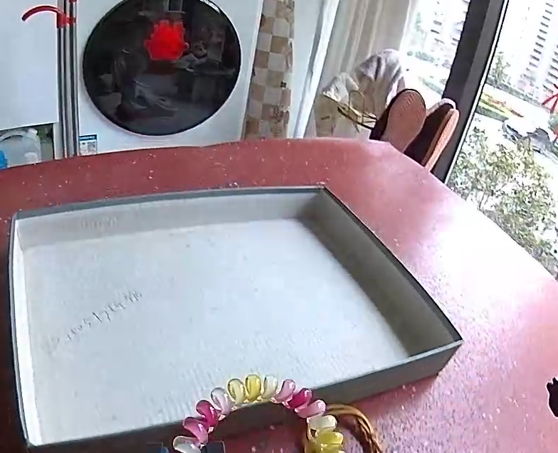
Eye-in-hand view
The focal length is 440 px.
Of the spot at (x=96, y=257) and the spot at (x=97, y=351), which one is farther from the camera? spot at (x=96, y=257)
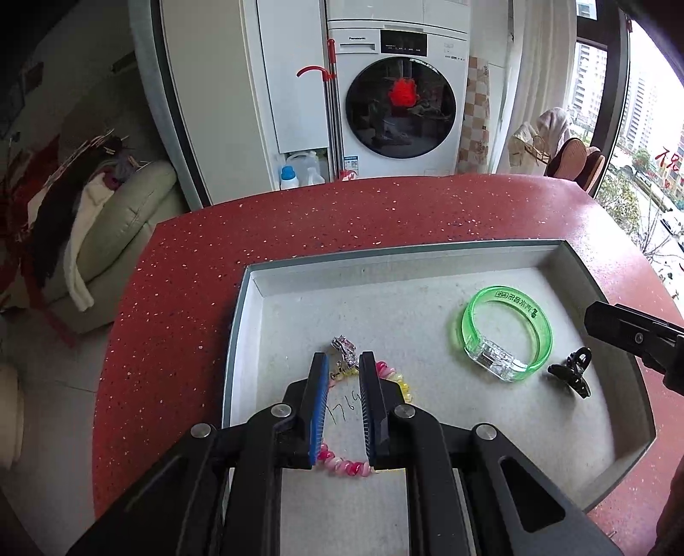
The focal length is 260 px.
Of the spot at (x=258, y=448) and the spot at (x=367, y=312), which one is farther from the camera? spot at (x=367, y=312)
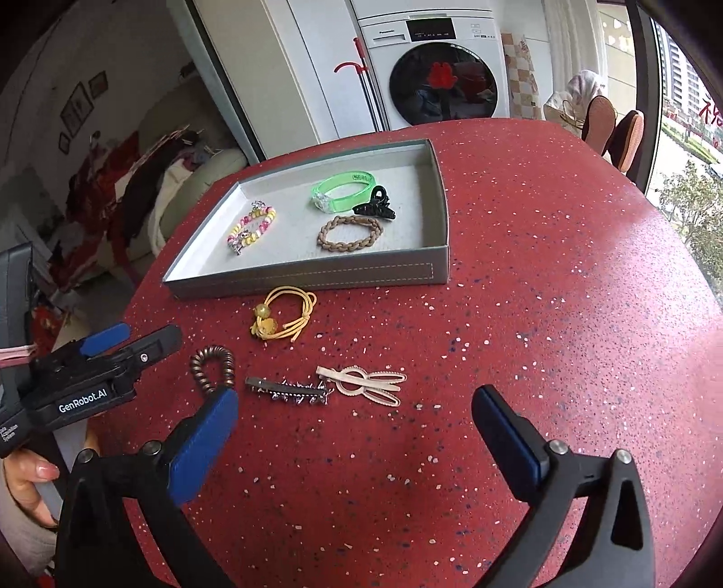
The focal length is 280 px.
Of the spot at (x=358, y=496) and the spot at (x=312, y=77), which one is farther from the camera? spot at (x=312, y=77)
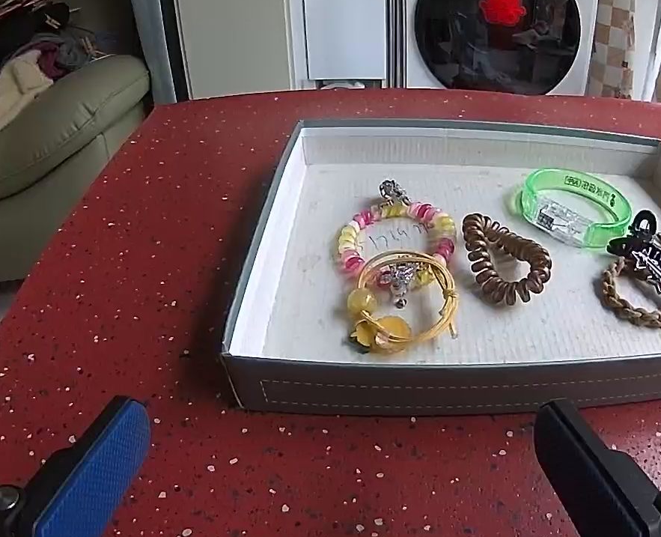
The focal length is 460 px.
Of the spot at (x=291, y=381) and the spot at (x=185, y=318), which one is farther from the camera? spot at (x=185, y=318)
